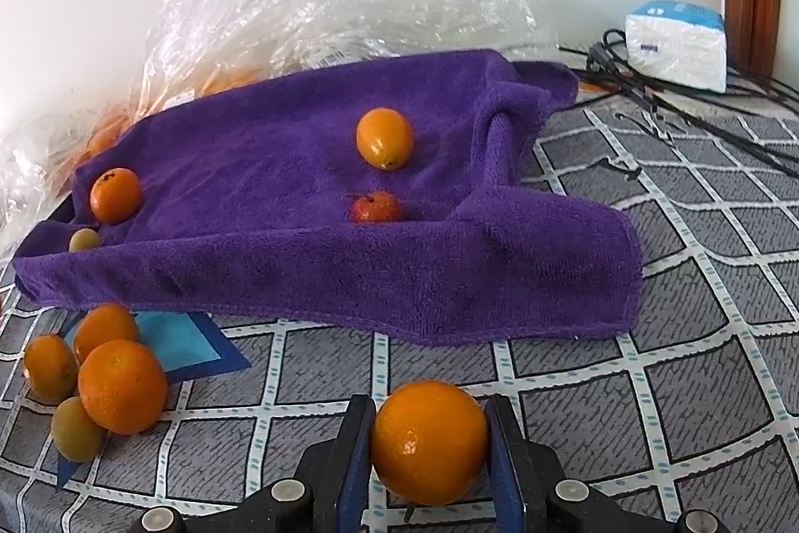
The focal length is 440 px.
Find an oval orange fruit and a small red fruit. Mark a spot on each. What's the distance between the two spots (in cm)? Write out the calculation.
Oval orange fruit: pixel (430, 430), depth ≈ 9.8 cm
Small red fruit: pixel (376, 206), depth ≈ 17.9 cm
Gap across the image ≈ 7.2 cm
Depth gap = 17.9 − 9.8 = 8.1 cm
Straight-line distance = √(gap across the image² + depth gap²) = √(7.2² + 8.1²) = 10.8 cm
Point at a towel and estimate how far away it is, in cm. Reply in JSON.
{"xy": [253, 174], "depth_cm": 25.3}
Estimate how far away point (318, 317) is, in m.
0.17
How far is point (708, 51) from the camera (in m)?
0.26
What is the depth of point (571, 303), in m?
0.14
